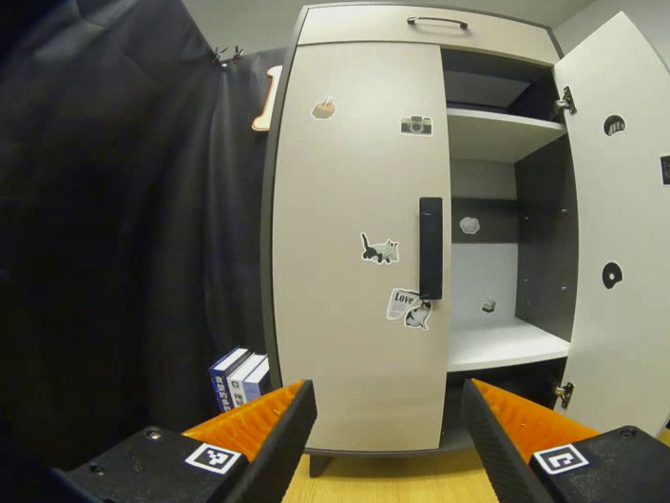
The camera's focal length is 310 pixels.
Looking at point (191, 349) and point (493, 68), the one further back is point (191, 349).
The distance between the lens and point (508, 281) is 0.664 m.
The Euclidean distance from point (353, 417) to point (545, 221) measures 0.557 m.
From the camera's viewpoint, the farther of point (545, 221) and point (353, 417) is point (545, 221).
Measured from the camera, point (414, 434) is 0.419 m away.
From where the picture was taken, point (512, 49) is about 0.363 m away.
